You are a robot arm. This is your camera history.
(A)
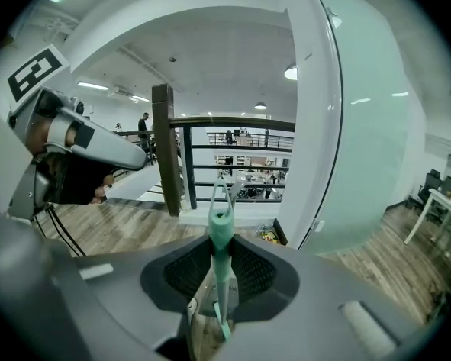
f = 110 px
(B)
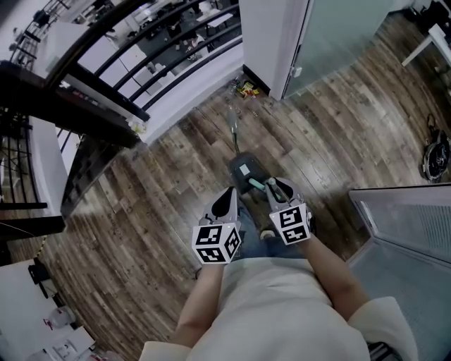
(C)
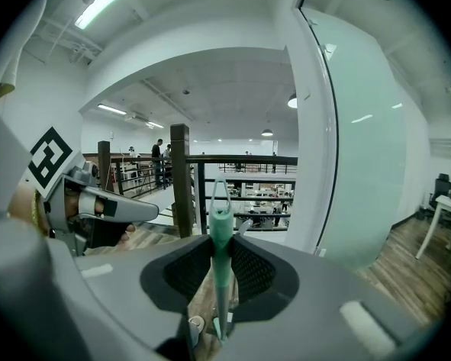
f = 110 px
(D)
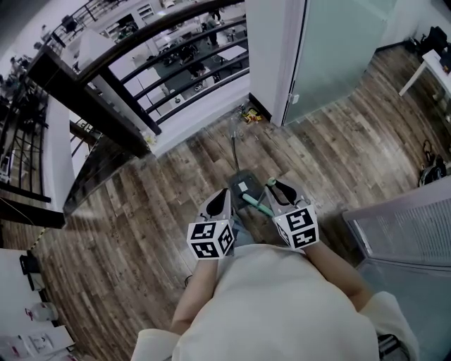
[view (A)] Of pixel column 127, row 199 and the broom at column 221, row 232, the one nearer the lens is the broom at column 221, row 232.
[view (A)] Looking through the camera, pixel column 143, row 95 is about 3.57 m away.
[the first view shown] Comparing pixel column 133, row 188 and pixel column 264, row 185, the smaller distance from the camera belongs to pixel column 264, row 185.
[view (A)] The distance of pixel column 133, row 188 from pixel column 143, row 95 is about 4.45 m.
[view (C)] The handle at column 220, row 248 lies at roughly 0.10 m from the camera.
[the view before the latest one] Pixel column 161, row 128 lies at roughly 5.10 m from the camera.
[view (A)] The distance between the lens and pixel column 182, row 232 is 0.99 m.
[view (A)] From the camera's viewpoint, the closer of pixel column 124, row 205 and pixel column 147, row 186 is pixel column 124, row 205.
